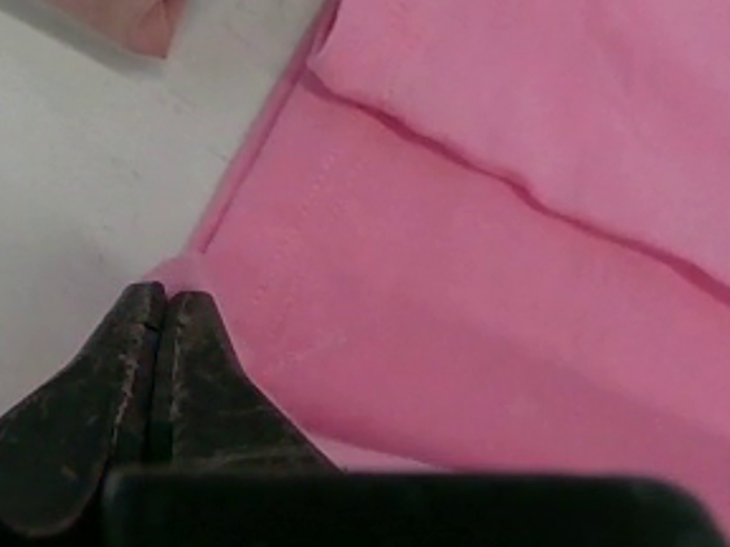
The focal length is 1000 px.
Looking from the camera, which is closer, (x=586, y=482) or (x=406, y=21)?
(x=586, y=482)

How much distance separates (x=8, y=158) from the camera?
0.221 metres

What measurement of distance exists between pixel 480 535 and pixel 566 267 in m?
0.199

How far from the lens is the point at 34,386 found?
0.713ft

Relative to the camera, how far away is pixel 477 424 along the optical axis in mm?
225

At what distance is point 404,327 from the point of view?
225 mm

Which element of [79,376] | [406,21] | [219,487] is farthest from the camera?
[406,21]

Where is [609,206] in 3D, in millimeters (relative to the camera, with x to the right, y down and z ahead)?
(53, -15, 230)

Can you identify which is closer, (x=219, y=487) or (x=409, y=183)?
(x=219, y=487)

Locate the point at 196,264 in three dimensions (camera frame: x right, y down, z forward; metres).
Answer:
(-0.038, -0.002, 0.220)

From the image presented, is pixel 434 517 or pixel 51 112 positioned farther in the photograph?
pixel 51 112

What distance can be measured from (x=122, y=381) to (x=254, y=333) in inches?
4.63

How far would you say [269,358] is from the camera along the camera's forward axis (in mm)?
221

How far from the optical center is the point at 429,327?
0.225 meters

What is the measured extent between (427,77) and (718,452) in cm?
10.2

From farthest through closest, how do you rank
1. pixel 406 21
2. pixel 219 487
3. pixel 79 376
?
pixel 406 21
pixel 79 376
pixel 219 487

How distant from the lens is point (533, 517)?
3.6 centimetres

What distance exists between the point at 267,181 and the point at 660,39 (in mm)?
95

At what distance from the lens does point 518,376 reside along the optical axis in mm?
226

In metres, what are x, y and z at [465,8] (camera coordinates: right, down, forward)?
(0.022, -0.060, 0.229)

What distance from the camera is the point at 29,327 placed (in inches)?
8.59

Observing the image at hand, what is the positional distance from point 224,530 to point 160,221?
0.639 feet

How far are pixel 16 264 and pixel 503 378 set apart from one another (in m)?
0.111
